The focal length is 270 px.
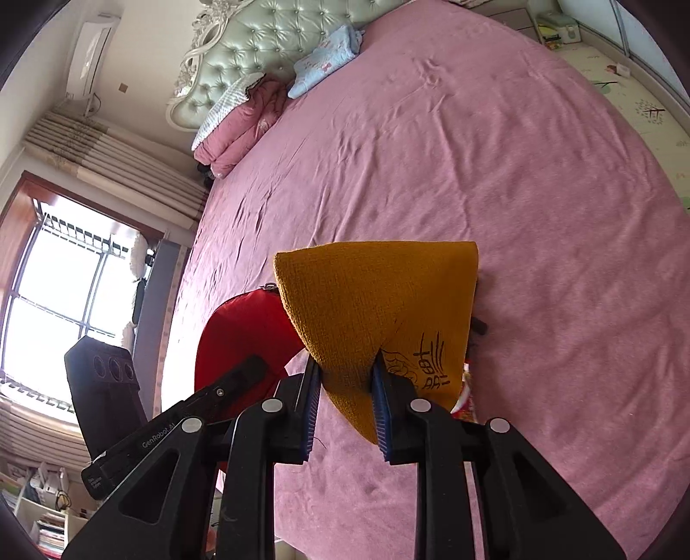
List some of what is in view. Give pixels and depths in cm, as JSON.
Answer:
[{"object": "mustard cloth", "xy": [370, 301], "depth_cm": 10.6}]

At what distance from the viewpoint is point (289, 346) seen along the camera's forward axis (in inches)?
6.78

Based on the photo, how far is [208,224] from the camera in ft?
4.606

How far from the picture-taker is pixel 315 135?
77.2 cm

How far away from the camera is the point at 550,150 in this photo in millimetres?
258

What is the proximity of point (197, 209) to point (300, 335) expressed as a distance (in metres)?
2.327

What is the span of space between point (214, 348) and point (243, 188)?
1.173 meters

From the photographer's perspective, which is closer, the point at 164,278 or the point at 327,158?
the point at 327,158

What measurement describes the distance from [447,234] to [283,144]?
0.898m

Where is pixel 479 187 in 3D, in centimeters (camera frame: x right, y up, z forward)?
(20.0, 15.0, 33.3)

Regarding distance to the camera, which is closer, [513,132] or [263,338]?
[263,338]

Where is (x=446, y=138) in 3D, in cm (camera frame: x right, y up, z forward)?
(18.6, 27.3, 39.4)

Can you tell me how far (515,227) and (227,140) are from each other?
1.559 meters

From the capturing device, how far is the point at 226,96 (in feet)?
3.774

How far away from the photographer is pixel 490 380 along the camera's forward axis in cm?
25.3

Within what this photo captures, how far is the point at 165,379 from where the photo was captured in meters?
1.140

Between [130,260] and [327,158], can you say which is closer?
[327,158]

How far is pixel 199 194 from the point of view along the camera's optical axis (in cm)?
196.8
